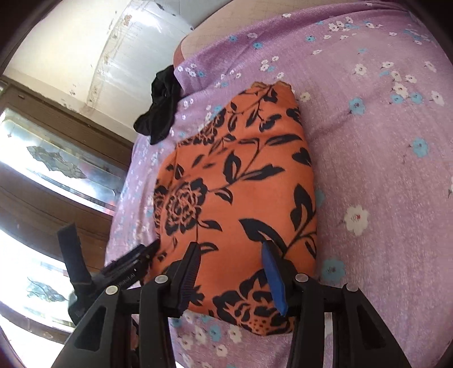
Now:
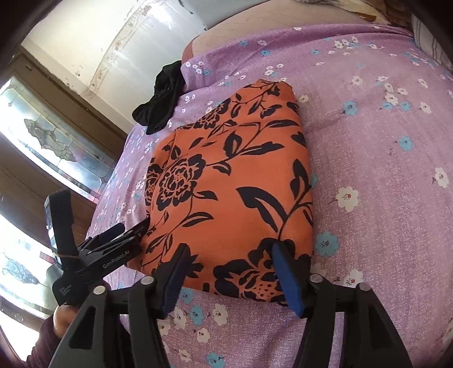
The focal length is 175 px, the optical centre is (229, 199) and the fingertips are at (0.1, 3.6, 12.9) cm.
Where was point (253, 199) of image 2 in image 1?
[255, 231]
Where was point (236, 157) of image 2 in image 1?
[237, 182]
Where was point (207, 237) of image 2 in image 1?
[213, 268]
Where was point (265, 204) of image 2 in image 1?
[266, 237]
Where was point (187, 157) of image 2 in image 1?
[189, 180]
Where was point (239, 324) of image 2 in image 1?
[252, 343]
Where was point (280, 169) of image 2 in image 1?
[281, 198]
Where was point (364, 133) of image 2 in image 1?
[374, 137]
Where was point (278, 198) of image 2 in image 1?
[279, 231]
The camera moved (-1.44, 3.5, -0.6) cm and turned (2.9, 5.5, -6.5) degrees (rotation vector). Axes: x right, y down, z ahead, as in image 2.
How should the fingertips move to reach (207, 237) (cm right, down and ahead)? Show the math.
In image 1: (213, 268)
Lens distortion: too large to triangulate
Depth ≈ 13.2 cm
Right of the camera = (x - centre x) * depth / focal length = (207 - 229) * 13.2 / 175 = -1.7 cm
Down from the camera = (y - centre y) * depth / focal length = (237 - 199) * 13.2 / 175 = 2.9 cm
Offset = (right, down, depth) - fingertips = (-1.7, 2.9, 13.2) - (0.1, 3.6, 12.9) = (-1.8, -0.7, 0.3) cm
Between the fingers? yes
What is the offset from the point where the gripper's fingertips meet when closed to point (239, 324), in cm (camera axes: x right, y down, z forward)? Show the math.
In image 1: (252, 343)
Lens distortion: too large to triangulate
Depth ≈ 12.3 cm
Right of the camera ≈ 0.9 cm
Down from the camera ≈ 10.9 cm
Offset = (right, down, depth) - fingertips = (0.9, 10.9, 12.3) - (0.1, 3.6, 12.9) = (0.8, 7.3, -0.6) cm
Between the fingers? no
